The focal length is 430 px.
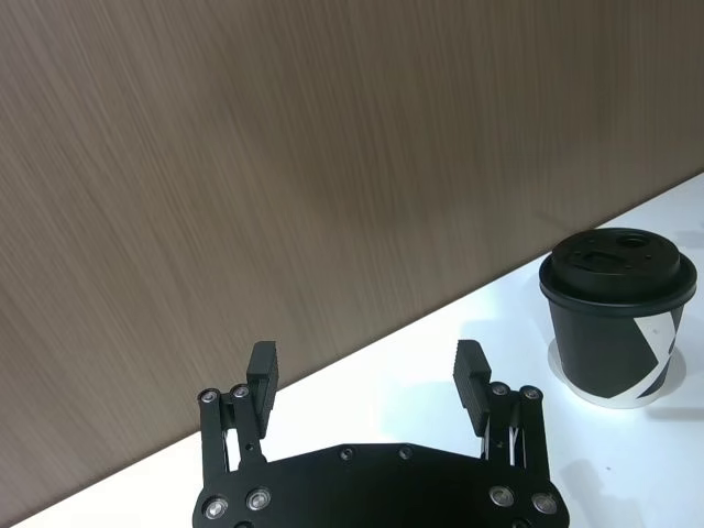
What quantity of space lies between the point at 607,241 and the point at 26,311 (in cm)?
41.7

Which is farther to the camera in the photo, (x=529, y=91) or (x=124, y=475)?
(x=529, y=91)

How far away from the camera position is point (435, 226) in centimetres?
44.6

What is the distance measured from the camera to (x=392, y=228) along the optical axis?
42.5 cm

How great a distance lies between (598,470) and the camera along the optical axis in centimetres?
26.4

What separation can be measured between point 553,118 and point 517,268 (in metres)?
0.172

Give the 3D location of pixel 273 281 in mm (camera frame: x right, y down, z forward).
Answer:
(-70, 13, 390)

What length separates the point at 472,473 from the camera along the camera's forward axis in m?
0.125

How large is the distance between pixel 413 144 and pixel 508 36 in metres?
0.142

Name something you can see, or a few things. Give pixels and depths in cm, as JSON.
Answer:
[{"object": "cup", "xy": [616, 341], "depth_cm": 26.8}]

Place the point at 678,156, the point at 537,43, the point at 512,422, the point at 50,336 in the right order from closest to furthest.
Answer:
the point at 512,422 < the point at 50,336 < the point at 537,43 < the point at 678,156

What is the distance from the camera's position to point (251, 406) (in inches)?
6.14

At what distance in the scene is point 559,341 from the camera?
309mm

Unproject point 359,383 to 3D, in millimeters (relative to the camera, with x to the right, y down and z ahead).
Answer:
(7, 109, 403)

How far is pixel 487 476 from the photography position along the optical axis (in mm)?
124

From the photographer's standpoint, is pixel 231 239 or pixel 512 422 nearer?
pixel 512 422

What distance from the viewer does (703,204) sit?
52.2 centimetres

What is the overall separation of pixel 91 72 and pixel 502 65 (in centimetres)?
35.4
